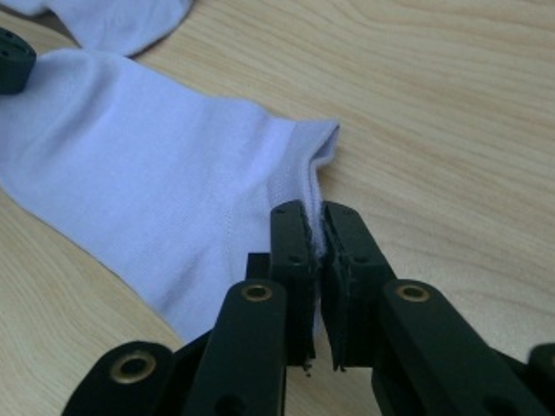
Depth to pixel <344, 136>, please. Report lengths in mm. roughly 150 millimetres
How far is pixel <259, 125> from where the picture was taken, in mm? roughly 145 millimetres
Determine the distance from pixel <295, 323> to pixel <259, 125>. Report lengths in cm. roughly 8.8 centimetres
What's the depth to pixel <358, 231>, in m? roughly 0.088 metres
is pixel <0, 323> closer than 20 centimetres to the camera yes
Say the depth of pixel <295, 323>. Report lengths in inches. roughly 3.0 inches
